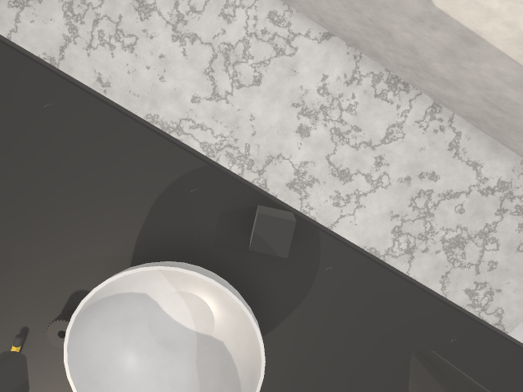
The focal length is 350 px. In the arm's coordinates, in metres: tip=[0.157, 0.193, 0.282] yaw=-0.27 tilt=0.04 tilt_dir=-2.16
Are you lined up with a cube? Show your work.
Cube: pixel (272, 231)
Spot straight below the gripper: (250, 201)
Gap right in the picture ≈ 0.021 m
Gap up in the picture ≈ -0.020 m
Picture right, in the arm's axes = (cos(yaw), sin(yaw)) = (cos(-0.27), sin(-0.27)) = (0.964, -0.267)
Picture up, in the arm's axes = (-sin(yaw), cos(yaw)) = (0.267, 0.964)
Move = gap right × picture right + gap up × picture up = 0.021 × (0.964, -0.267) + (-0.020) × (0.267, 0.964) = (0.015, -0.025) m
New position = tip + move = (0.157, 0.193) + (0.015, -0.025) = (0.172, 0.168) m
Length of the move = √(0.015² + (-0.025)²) = 0.029 m
Lined up (within 0.02 m)? 0.029 ≥ 0.02, so no
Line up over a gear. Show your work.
Gear: pixel (59, 328)
Spot straight below the gripper: (250, 201)
Gap right in the picture ≈ -0.185 m
Gap up in the picture ≈ -0.124 m
Picture right, in the arm's axes = (cos(yaw), sin(yaw)) = (cos(-0.27), sin(-0.27)) = (0.964, -0.267)
Picture up, in the arm's axes = (-sin(yaw), cos(yaw)) = (0.267, 0.964)
Move = gap right × picture right + gap up × picture up = -0.185 × (0.964, -0.267) + (-0.124) × (0.267, 0.964) = (-0.211, -0.070) m
New position = tip + move = (0.157, 0.193) + (-0.211, -0.070) = (-0.054, 0.123) m
Length of the move = √((-0.211)² + (-0.070)²) = 0.222 m
Lined up to begin with (within 0.02 m)? 0.222 ≥ 0.02, so no
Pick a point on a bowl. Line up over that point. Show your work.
Bowl: pixel (164, 334)
Spot straight below the gripper: (250, 201)
Gap right in the picture ≈ -0.087 m
Gap up in the picture ≈ -0.139 m
Picture right, in the arm's axes = (cos(yaw), sin(yaw)) = (cos(-0.27), sin(-0.27)) = (0.964, -0.267)
Picture up, in the arm's axes = (-sin(yaw), cos(yaw)) = (0.267, 0.964)
Move = gap right × picture right + gap up × picture up = -0.087 × (0.964, -0.267) + (-0.139) × (0.267, 0.964) = (-0.121, -0.111) m
New position = tip + move = (0.157, 0.193) + (-0.121, -0.111) = (0.036, 0.082) m
Length of the move = √((-0.121)² + (-0.111)²) = 0.164 m
Lined up to begin with (within 0.02 m)? 0.164 ≥ 0.02, so no
